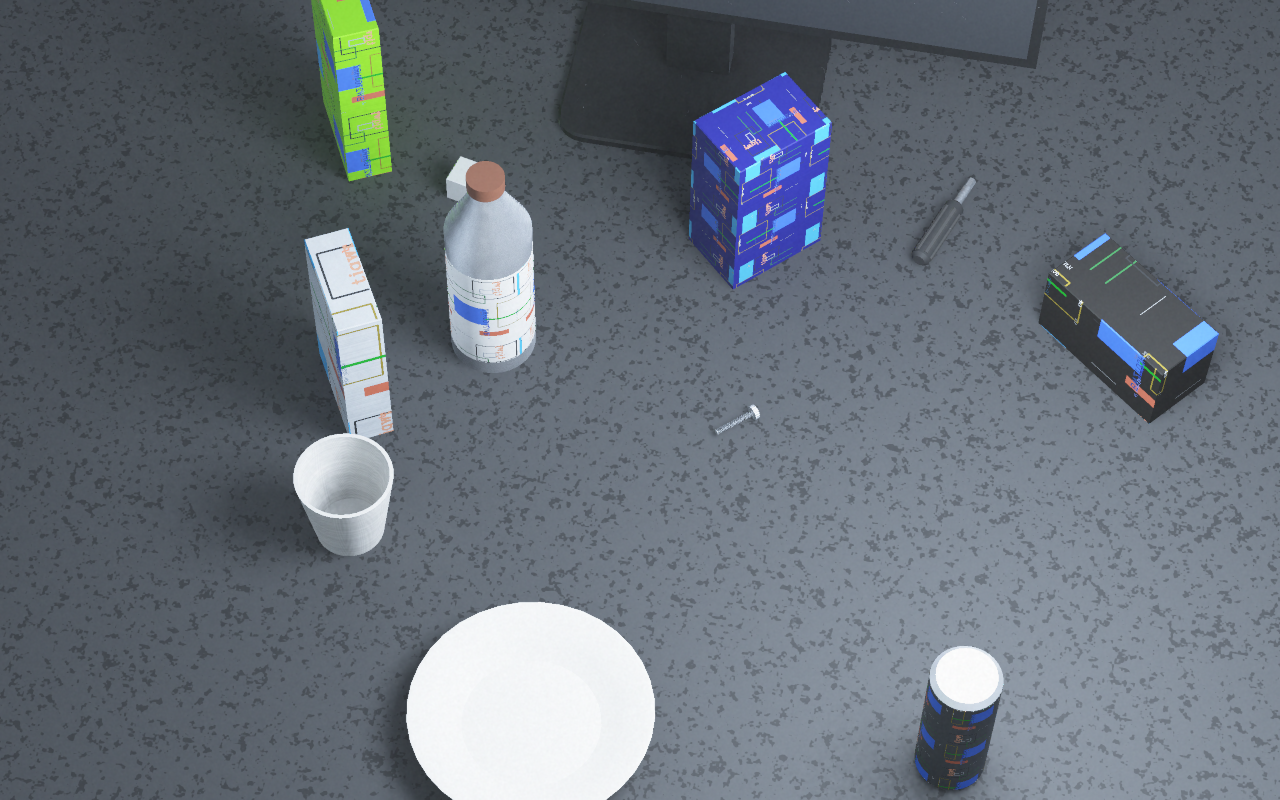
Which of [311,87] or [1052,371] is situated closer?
[1052,371]

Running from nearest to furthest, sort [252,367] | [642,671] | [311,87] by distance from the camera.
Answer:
[642,671] → [252,367] → [311,87]

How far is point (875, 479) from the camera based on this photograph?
7.911 feet

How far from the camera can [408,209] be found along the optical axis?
2556 mm

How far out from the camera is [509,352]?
2445mm

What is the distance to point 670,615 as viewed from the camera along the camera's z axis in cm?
234.0

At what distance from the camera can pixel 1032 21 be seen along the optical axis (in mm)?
2483

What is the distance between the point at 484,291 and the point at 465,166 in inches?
8.35

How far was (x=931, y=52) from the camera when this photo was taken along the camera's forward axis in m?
2.54

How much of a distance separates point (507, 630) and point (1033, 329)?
20.44 inches

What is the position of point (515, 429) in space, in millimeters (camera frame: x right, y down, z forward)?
(-100, 24, 2434)

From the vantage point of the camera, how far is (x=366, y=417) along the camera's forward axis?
240.3 cm

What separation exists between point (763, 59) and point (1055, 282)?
1.197 feet

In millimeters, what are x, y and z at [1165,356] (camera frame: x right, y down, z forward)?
(417, -34, 2393)

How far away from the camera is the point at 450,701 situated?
228.7cm

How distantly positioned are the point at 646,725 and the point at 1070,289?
0.51 metres
